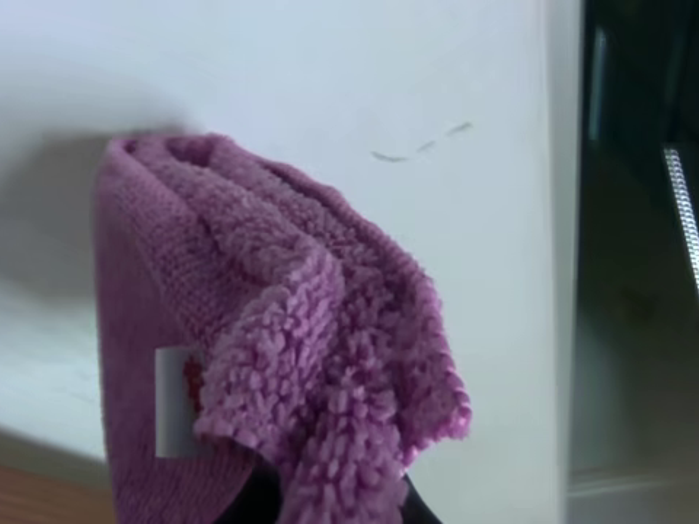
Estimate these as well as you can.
Please report the distance between the lens and the point at column 53, row 312. Give it in centimetres.
Roughly 22.9 cm

the point at column 86, row 494 vs the point at column 226, row 197, which is further away
The point at column 86, row 494

So how far away from us is the point at column 109, row 136 in this picture (centimetres)?
Roughly 16.7 cm

Which sits further from the lens, the point at column 79, row 233 or the point at column 246, row 246?
The point at column 79, row 233

Depth reading at the point at column 204, row 237 (centimetres)?
Roughly 10.7 cm

